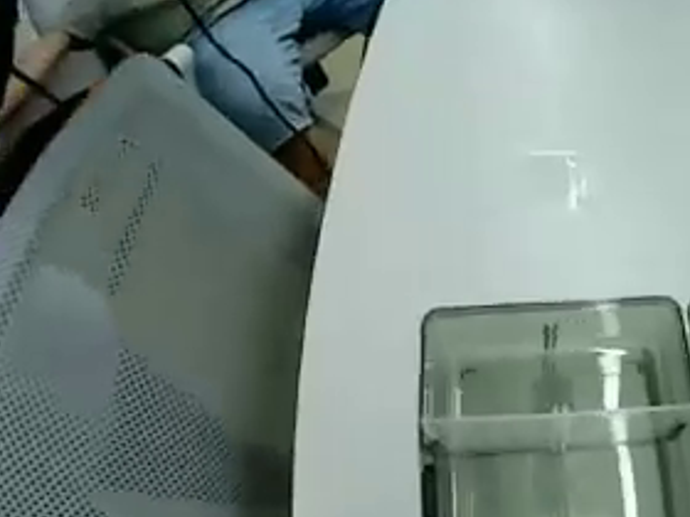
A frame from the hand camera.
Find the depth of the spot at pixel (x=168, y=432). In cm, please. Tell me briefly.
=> Maybe 26.9 cm.
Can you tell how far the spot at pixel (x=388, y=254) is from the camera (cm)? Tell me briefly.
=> 31.6 cm.
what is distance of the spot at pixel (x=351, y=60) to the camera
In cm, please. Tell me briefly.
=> Estimated at 159.5 cm.
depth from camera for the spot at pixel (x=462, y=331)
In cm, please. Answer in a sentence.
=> It's about 23.2 cm away.
